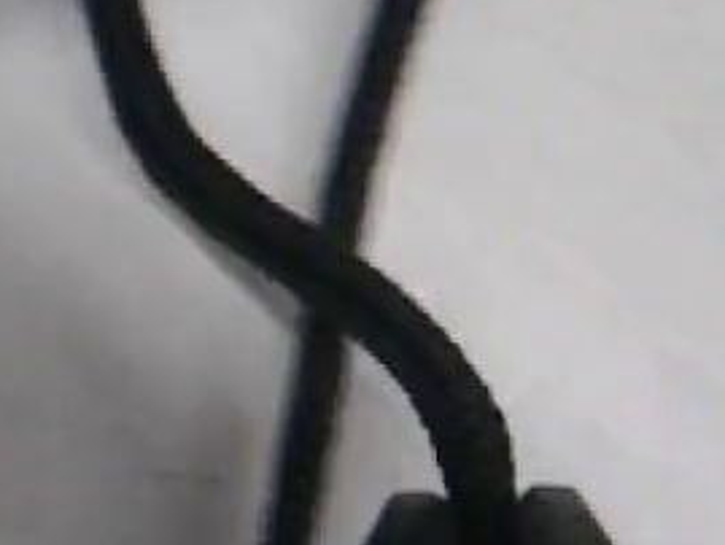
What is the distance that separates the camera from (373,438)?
17.9 cm

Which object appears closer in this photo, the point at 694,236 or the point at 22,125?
the point at 22,125

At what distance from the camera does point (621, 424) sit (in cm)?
18.7

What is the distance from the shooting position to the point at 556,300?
184mm

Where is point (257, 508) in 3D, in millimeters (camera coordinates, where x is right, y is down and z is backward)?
(-14, 31, -176)

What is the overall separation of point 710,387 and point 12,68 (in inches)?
4.12

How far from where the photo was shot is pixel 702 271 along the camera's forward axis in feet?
0.619

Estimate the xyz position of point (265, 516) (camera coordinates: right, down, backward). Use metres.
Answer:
(-0.013, 0.032, -0.176)

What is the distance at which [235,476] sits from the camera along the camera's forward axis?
17.5cm

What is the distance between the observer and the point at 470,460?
0.121m

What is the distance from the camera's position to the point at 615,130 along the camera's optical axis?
0.185m

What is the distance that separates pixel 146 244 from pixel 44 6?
32 millimetres

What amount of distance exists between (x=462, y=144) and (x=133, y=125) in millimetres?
44

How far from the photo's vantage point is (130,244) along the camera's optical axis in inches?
6.74

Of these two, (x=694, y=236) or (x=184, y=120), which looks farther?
(x=694, y=236)

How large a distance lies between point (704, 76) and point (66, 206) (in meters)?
0.090

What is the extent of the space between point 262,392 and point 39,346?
0.029 m

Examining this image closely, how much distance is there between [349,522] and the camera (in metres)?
0.179

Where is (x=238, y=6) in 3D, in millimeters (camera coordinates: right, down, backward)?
(-16, -34, -173)

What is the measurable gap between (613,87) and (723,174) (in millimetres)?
21
